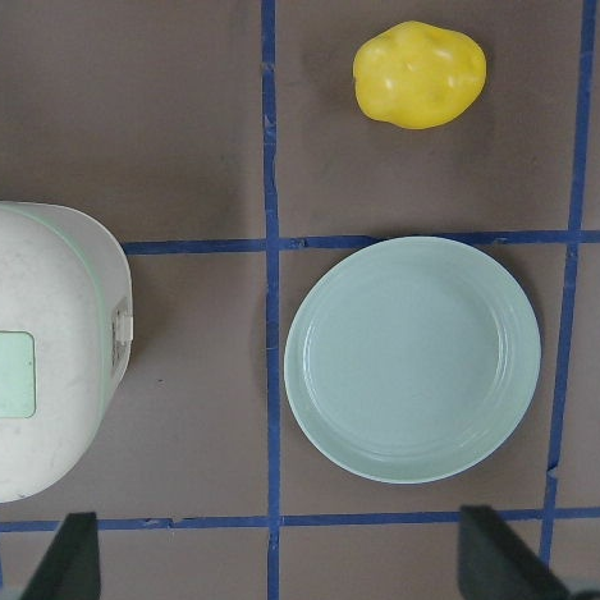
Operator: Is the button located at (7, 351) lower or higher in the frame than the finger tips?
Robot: higher
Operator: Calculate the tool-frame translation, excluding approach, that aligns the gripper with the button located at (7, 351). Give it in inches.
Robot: left 4.9 in; up 1.0 in
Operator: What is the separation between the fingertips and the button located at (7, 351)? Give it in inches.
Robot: about 7.3 in
